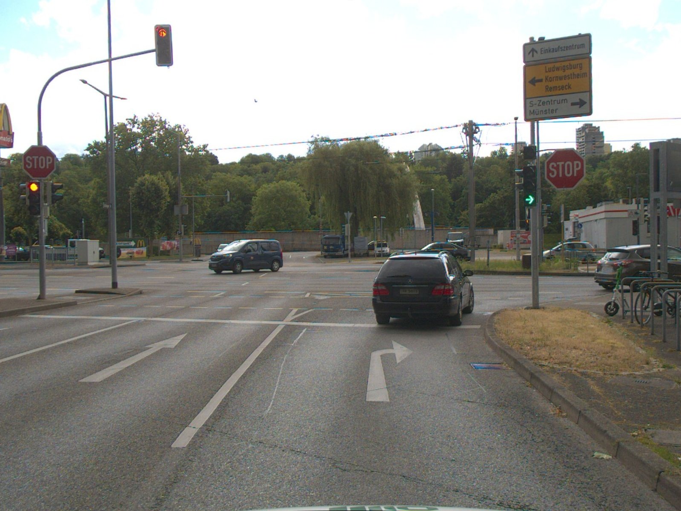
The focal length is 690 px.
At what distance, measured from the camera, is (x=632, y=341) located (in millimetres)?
11278

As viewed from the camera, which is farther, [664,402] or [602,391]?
[602,391]

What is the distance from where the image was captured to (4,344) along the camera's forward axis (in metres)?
11.1

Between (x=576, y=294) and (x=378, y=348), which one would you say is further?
(x=576, y=294)

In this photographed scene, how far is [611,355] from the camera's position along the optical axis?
9.97 m

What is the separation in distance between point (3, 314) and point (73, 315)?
1.53 meters

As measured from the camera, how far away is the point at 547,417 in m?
6.56

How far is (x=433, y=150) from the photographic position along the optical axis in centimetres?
4341

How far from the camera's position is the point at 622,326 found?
1336 cm

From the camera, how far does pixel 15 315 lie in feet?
53.5

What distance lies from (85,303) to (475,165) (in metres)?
25.2

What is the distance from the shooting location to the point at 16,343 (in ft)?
37.0

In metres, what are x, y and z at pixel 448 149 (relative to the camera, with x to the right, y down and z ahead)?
(6.80, -6.32, 43.07)

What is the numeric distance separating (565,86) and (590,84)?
543mm

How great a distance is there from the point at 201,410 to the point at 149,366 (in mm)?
2781

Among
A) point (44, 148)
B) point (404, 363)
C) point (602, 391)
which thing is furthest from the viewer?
point (44, 148)

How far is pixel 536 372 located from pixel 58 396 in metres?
5.41

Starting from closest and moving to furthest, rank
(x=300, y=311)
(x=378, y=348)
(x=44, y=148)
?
(x=378, y=348)
(x=300, y=311)
(x=44, y=148)

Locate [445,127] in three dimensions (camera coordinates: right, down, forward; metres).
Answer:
(5.47, -6.32, 35.66)

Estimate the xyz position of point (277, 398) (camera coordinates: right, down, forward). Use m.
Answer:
(-0.66, 1.43, 7.22)

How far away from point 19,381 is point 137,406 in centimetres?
226

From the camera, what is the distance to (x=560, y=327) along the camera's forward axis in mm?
12605

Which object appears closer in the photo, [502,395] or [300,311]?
[502,395]
